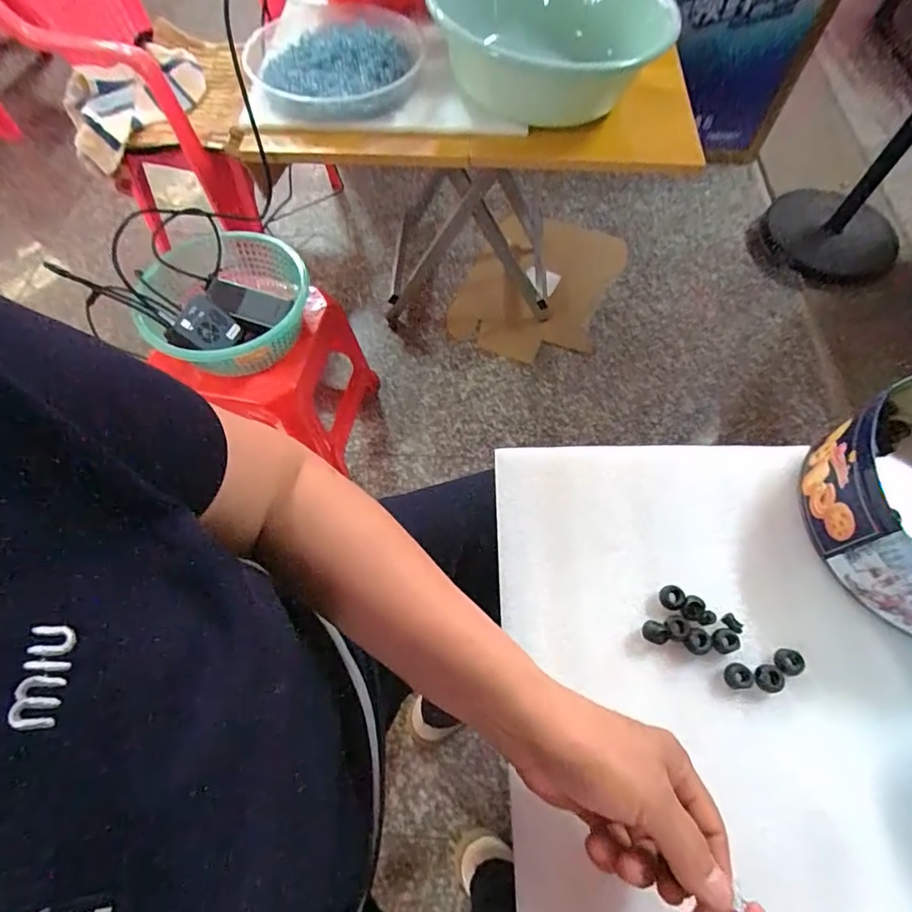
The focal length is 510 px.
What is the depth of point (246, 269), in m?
0.738
